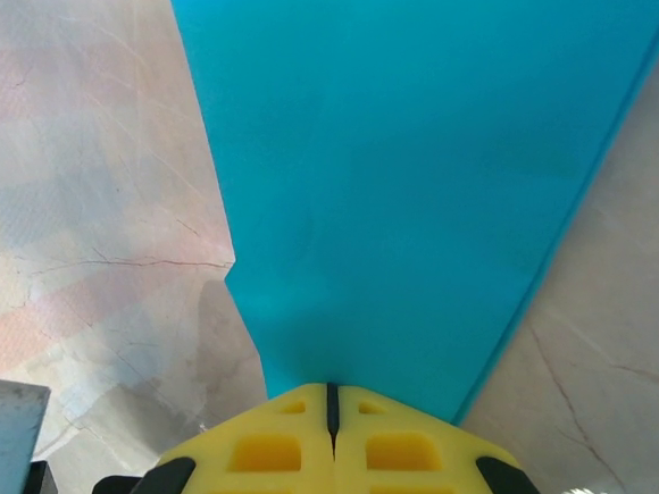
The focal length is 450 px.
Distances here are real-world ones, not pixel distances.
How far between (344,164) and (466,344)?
3.4 cm

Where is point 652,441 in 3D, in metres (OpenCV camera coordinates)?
(0.044, 0.026, 0.061)

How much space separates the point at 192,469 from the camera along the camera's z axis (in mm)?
60

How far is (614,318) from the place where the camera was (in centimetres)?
5.7

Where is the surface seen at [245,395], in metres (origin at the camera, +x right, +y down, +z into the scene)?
(-0.022, 0.038, 0.115)

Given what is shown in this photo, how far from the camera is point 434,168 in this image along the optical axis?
0.200 feet

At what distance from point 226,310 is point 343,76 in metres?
0.063

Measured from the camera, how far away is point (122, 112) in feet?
0.325

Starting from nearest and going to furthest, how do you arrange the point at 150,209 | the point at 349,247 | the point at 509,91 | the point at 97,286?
the point at 509,91
the point at 349,247
the point at 150,209
the point at 97,286

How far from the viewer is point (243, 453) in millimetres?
69

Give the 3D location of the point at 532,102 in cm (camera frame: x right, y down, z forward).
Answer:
(2.4, -1.7, 5.2)

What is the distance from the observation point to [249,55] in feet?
0.234

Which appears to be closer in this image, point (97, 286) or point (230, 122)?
point (230, 122)

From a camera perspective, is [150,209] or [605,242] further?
[150,209]

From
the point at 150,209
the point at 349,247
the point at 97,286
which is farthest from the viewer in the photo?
the point at 97,286

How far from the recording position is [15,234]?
0.539 ft

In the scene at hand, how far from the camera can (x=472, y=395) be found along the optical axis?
0.074 m

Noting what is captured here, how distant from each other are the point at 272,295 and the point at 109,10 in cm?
6.6

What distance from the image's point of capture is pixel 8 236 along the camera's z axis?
0.169 m

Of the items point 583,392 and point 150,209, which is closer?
point 583,392

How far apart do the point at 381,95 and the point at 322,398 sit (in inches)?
2.11

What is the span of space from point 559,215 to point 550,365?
2.3 cm

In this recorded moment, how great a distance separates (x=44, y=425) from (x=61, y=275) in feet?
0.479
